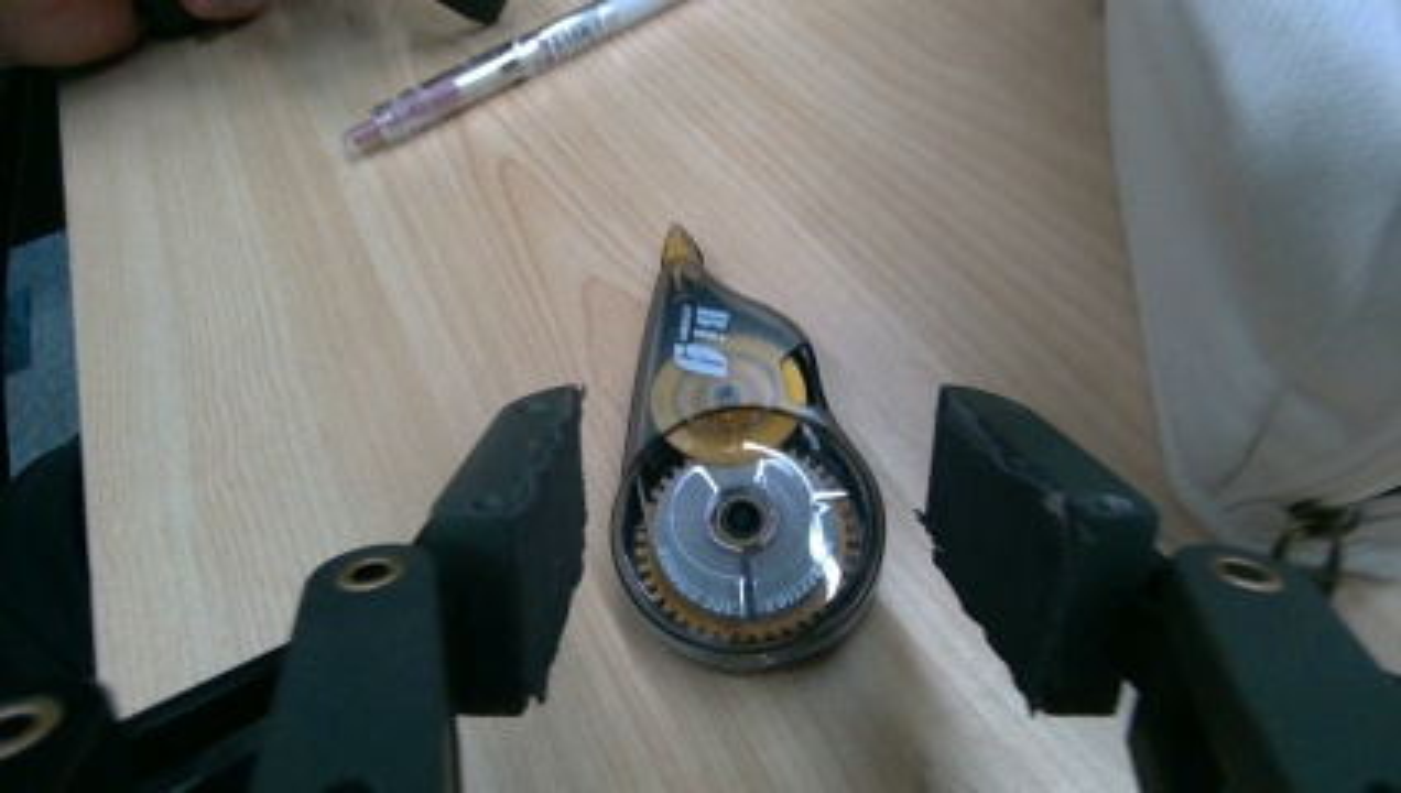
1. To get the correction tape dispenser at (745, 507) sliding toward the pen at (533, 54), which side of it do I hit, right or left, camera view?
right
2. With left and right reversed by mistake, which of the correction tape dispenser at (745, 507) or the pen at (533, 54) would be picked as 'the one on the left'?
the correction tape dispenser
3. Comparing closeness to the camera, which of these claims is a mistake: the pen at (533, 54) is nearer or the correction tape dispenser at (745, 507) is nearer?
the pen is nearer
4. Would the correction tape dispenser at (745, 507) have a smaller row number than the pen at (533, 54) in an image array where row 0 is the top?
no
